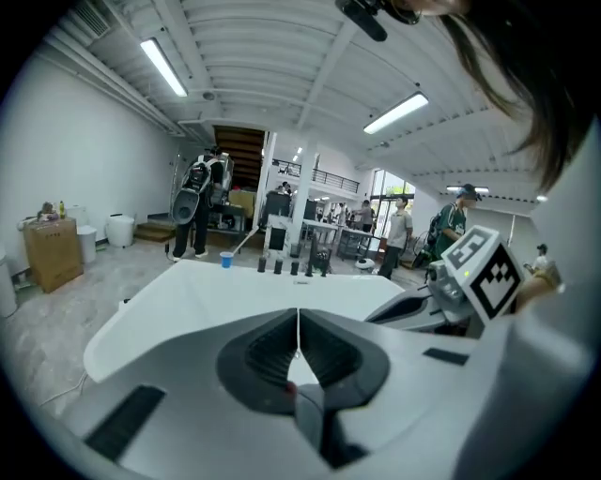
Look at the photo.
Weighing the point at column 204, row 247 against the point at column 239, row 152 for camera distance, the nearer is the point at column 204, row 247.
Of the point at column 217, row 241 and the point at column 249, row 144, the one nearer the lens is the point at column 217, row 241.
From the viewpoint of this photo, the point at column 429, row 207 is 3.67 meters away.
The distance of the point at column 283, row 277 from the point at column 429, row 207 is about 5.46 meters.
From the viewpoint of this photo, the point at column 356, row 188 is 5.14 meters away.
